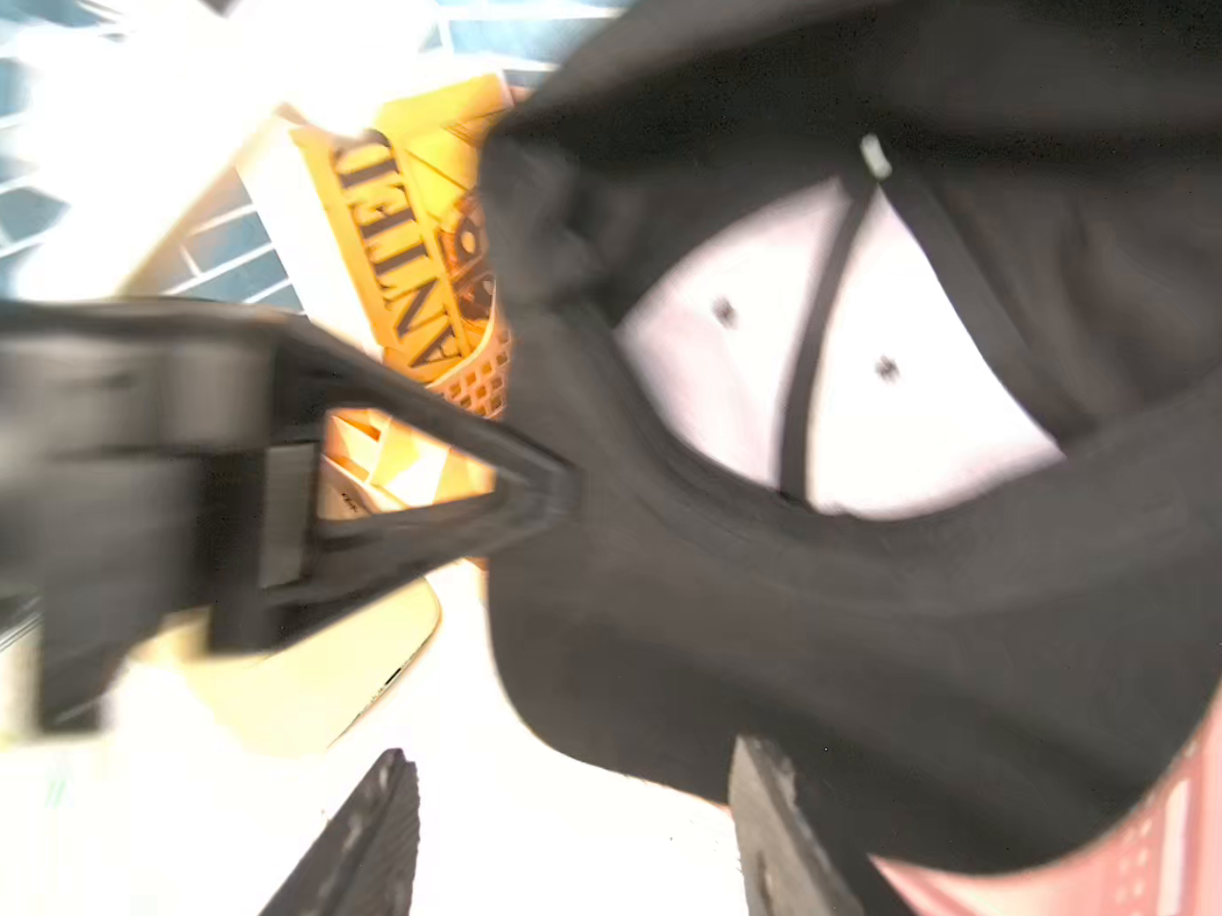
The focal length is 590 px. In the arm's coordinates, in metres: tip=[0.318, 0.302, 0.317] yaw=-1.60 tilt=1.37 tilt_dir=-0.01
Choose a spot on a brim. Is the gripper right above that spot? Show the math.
Brim: at (898, 656)
Spot straight below the gripper: below the picture
Error right in the picture ≈ 0.087 m
Error up in the picture ≈ 0.050 m
Picture right, in the arm's axes = (cos(yaw), sin(yaw)) = (cos(-1.60), sin(-1.60)) = (-0.029, -1.000)
Picture up, in the arm's axes = (-sin(yaw), cos(yaw)) = (1.000, -0.029)
Move = error right × picture right + error up × picture up = 0.087 × (-0.029, -1.000) + 0.050 × (1.000, -0.029) = (0.047, -0.088) m
New position = tip + move = (0.318, 0.302) + (0.047, -0.088) = (0.365, 0.214) m
Distance to move = √(0.047² + (-0.088)²) = 0.100 m
Lined up (within 0.02 m)? 0.100 ≥ 0.02, so no
